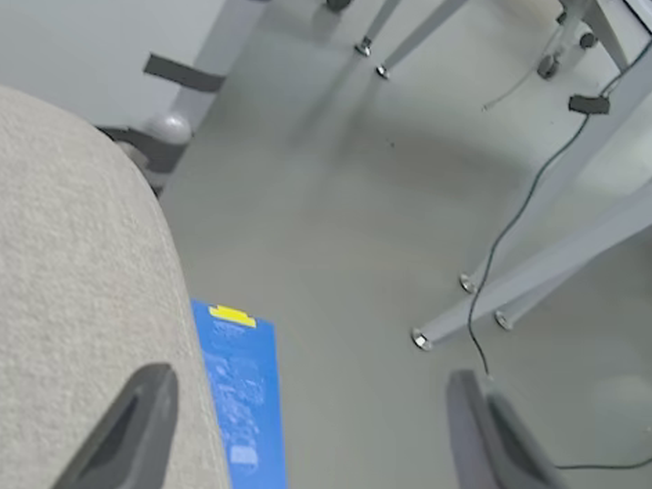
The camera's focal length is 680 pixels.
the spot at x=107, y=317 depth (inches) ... 12.1
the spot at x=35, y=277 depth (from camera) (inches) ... 11.4
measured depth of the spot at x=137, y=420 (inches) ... 3.5
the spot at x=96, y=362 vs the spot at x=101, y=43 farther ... spot at x=101, y=43
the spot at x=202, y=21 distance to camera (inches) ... 22.2
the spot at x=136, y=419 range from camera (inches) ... 3.5
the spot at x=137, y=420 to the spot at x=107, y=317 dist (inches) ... 9.1
